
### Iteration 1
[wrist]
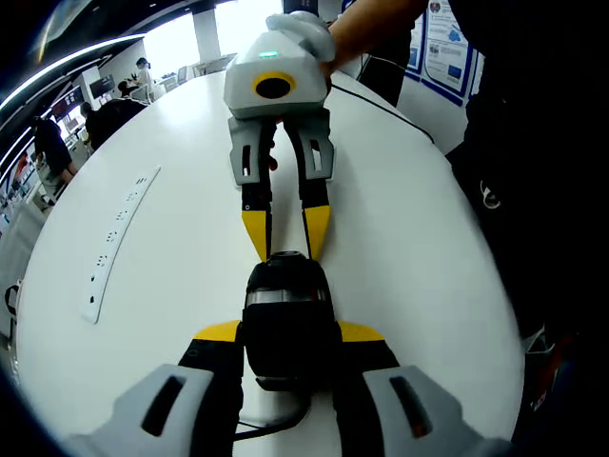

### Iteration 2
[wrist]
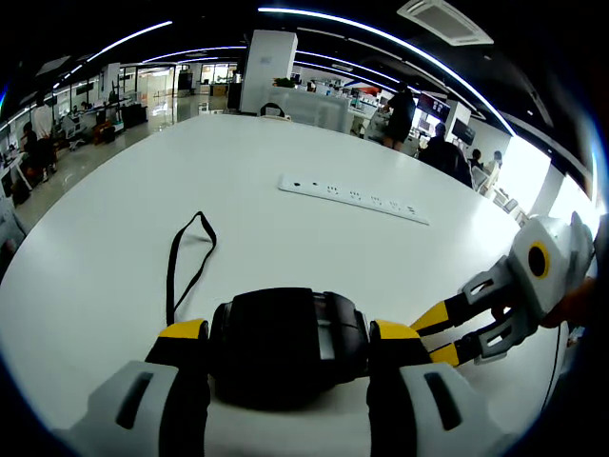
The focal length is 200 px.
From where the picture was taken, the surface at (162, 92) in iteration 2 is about 357.6 centimetres away.
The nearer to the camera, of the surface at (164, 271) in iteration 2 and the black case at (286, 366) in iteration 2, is the black case at (286, 366) in iteration 2.
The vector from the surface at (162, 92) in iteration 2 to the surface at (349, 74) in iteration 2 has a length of 548.5 centimetres.
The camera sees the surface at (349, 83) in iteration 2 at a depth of 475.3 centimetres.
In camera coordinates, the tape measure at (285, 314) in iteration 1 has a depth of 7.9 centimetres.
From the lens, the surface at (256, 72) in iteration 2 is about 371.3 centimetres away.
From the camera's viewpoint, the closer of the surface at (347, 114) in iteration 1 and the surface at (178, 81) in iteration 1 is the surface at (347, 114) in iteration 1.
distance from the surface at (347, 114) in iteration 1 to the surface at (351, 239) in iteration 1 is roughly 36.0 centimetres
